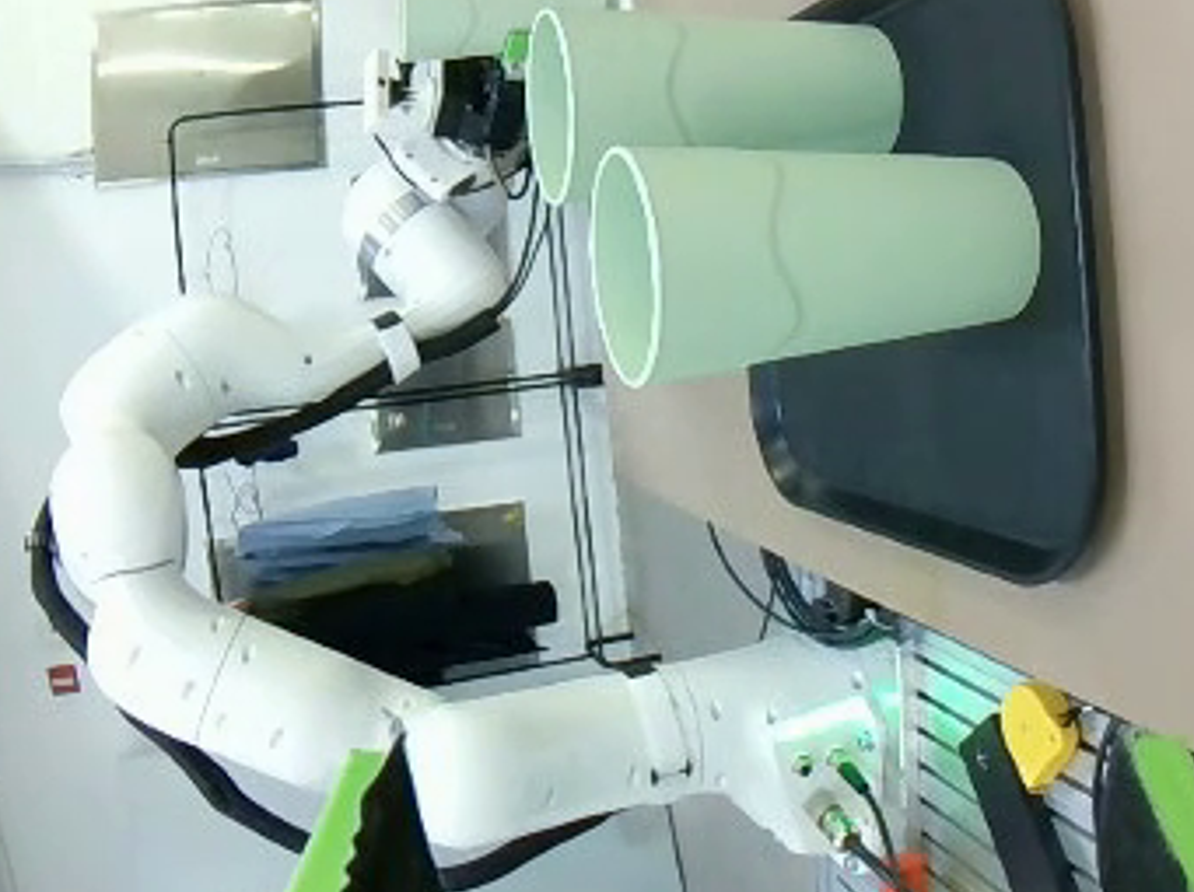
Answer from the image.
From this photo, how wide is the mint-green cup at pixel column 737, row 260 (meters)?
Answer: Best guess: 0.071 meters.
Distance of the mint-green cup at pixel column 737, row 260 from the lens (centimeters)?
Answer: About 42.5 centimeters.
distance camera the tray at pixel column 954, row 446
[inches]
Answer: 22.0 inches.
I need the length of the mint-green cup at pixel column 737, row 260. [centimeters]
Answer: 17.2 centimeters.
